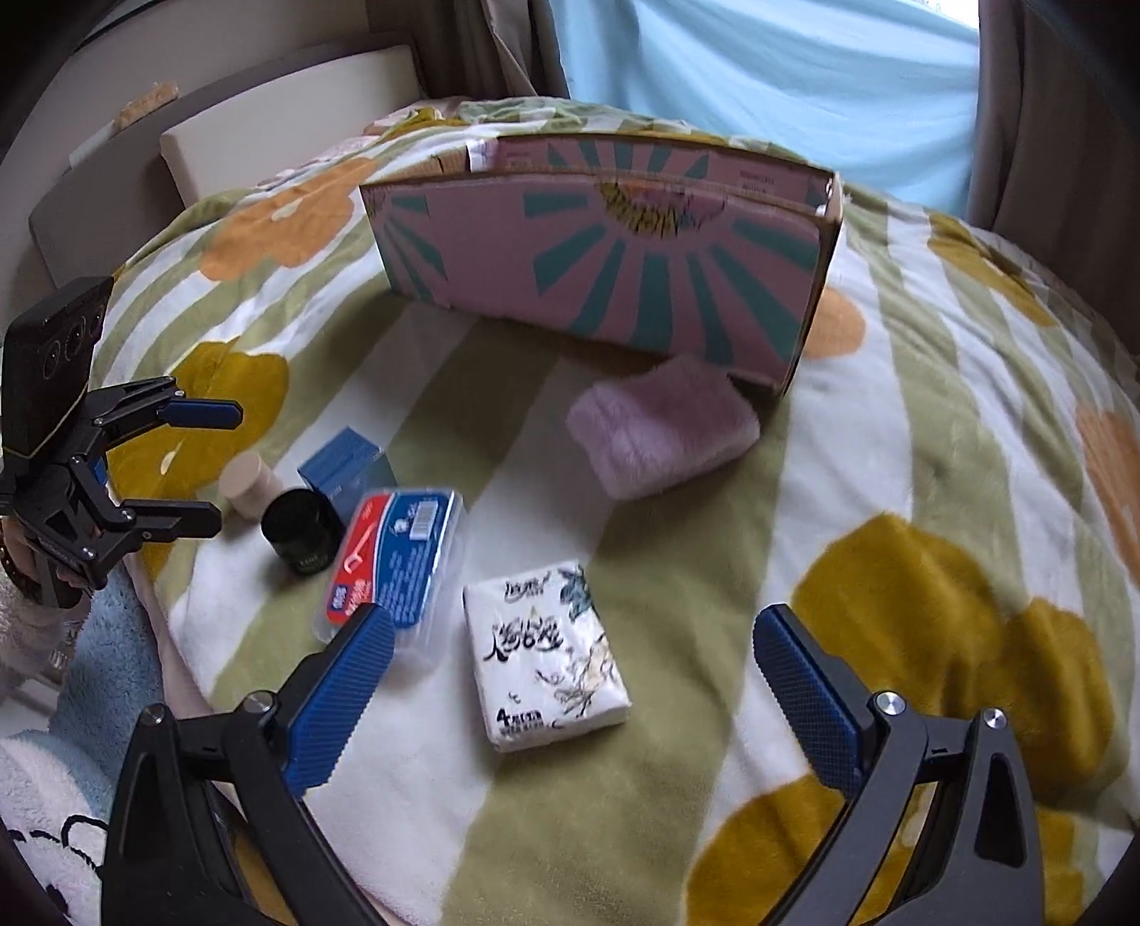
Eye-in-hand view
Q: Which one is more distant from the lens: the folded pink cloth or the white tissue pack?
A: The folded pink cloth.
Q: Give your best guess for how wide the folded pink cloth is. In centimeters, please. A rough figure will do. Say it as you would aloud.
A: Five centimetres.
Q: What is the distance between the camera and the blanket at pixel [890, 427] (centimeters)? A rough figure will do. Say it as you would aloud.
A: Eighteen centimetres.
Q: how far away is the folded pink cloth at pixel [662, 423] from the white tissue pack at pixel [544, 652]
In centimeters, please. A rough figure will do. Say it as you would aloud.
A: Ten centimetres.
